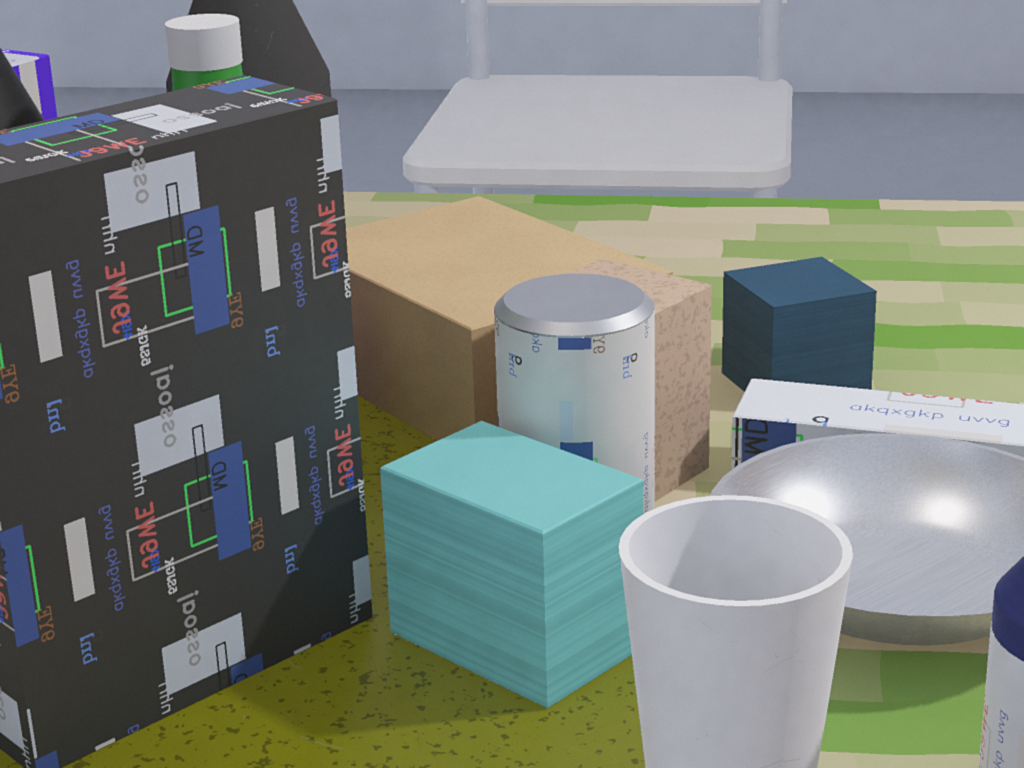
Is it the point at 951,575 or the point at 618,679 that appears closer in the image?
the point at 618,679

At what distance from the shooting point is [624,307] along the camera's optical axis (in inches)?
29.02

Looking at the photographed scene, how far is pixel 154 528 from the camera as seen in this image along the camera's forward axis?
2.176 feet

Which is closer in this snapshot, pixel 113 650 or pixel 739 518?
pixel 739 518

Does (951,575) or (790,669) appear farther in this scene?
(951,575)

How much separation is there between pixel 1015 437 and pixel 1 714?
0.45 metres

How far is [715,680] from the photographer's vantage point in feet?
1.83

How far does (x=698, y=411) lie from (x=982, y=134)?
3084 millimetres

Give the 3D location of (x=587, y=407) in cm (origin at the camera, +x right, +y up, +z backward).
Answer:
(3.0, -0.9, -73.3)

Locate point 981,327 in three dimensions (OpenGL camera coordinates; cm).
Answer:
(26.7, 3.2, -103.5)

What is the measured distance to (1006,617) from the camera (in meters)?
0.59

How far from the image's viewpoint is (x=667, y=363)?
826 millimetres

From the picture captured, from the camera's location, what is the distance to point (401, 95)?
421.1cm

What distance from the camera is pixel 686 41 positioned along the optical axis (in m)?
4.12

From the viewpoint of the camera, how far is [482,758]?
0.66 m

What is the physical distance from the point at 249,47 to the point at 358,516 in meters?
0.23

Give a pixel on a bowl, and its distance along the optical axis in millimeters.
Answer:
(905, 526), 803 millimeters

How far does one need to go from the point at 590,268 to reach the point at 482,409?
8.6 centimetres
